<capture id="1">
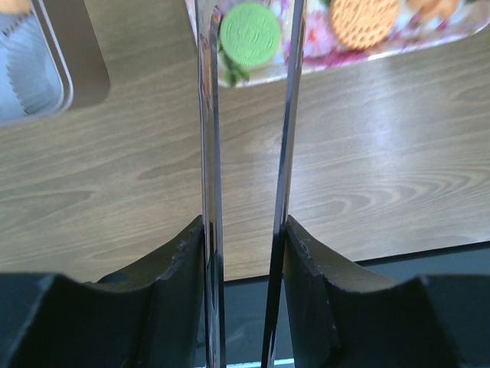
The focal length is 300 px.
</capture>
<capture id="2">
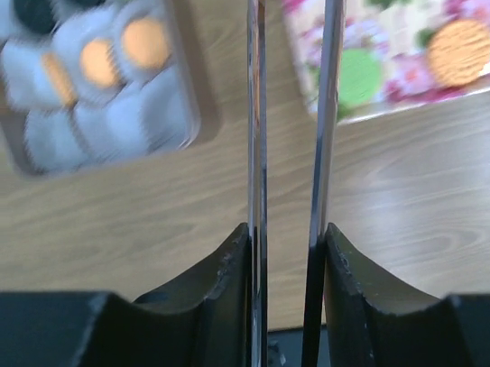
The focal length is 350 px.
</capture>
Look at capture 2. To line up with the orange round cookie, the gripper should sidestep right.
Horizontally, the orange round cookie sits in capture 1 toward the right.
